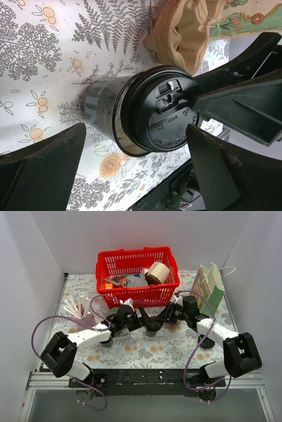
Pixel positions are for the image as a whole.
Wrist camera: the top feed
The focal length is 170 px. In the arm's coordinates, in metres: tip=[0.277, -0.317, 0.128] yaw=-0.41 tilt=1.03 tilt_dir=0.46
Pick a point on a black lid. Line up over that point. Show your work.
Black lid: pixel (164, 114)
Spot straight below the gripper: (135, 128)
Error right in the image ≈ 0.021 m
Error up in the image ≈ 0.011 m
Image right, in the arm's axes = (cos(yaw), sin(yaw)) = (cos(-0.41), sin(-0.41)) = (0.917, -0.399)
Image up, in the arm's axes = (-sin(yaw), cos(yaw)) = (0.399, 0.917)
Move = error right × image right + error up × image up = 0.021 × (0.917, -0.399) + 0.011 × (0.399, 0.917) = (0.024, 0.002) m
Target = tip + move = (0.277, -0.317) + (0.024, 0.002) = (0.301, -0.315) m
Length of the move = √(0.024² + 0.002²) = 0.024 m
Lined up before moving (within 0.02 m)? 0.024 ≥ 0.02, so no
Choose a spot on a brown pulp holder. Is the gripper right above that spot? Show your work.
Brown pulp holder: pixel (185, 31)
Spot straight below the gripper: (135, 128)
Error right in the image ≈ 0.180 m
Error up in the image ≈ 0.124 m
Image right, in the arm's axes = (cos(yaw), sin(yaw)) = (cos(-0.41), sin(-0.41)) = (0.917, -0.399)
Image up, in the arm's axes = (-sin(yaw), cos(yaw)) = (0.399, 0.917)
Move = error right × image right + error up × image up = 0.180 × (0.917, -0.399) + 0.124 × (0.399, 0.917) = (0.215, 0.042) m
Target = tip + move = (0.277, -0.317) + (0.215, 0.042) = (0.492, -0.275) m
Length of the move = √(0.215² + 0.042²) = 0.219 m
Lined up (within 0.02 m)? 0.219 ≥ 0.02, so no
